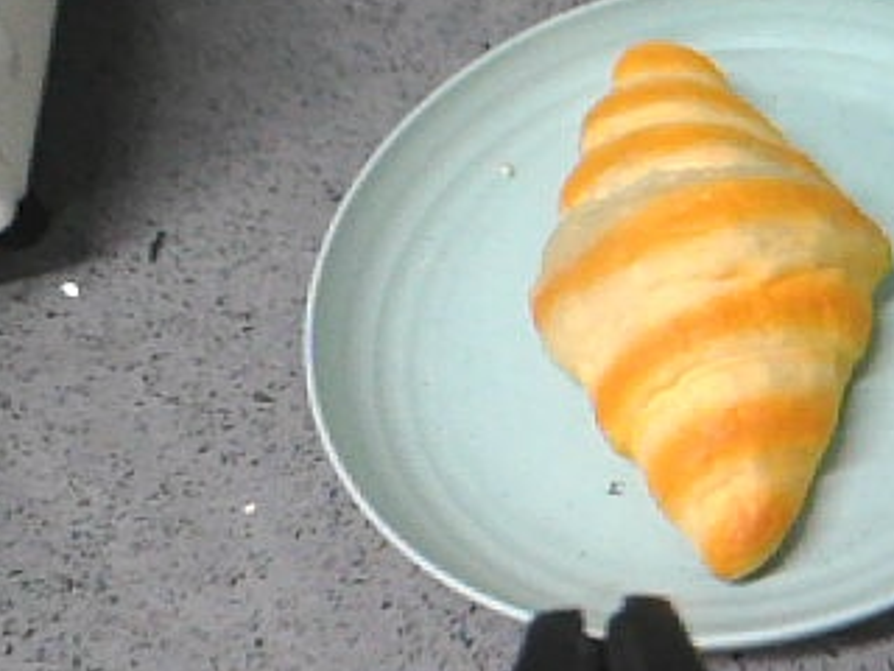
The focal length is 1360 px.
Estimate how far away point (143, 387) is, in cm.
36.9
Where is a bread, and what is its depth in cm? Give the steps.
Position in the image: (711, 272)
Edge pixels: (596, 406), (825, 177)
Apparent size = √((825 − 596)² + (406 − 177)²) = 324 px
Physical size ≈ 7.2 cm
Distance from the camera = focal length × physical size ÷ apparent size = 1360 × 7.2 ÷ 324 = 30.2 cm
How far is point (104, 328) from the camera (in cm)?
38.5
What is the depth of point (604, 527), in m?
0.310
